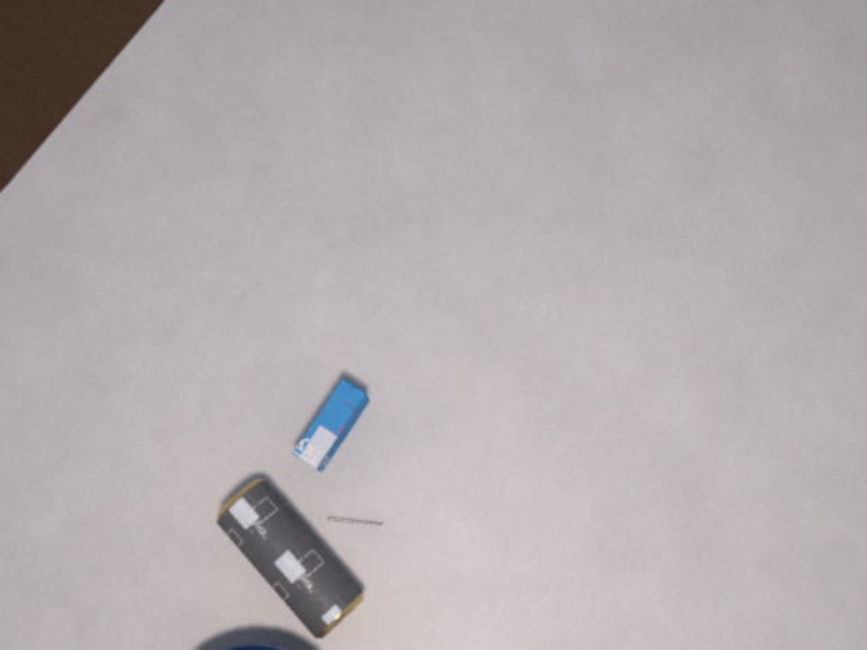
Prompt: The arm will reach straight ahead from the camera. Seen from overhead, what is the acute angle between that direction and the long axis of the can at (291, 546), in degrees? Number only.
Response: 44

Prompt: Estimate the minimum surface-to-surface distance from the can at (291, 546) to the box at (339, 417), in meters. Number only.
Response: 0.032

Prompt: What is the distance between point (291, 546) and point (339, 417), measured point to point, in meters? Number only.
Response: 0.111

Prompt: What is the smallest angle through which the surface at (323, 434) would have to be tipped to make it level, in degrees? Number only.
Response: 0

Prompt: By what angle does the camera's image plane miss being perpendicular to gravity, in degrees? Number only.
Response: 13

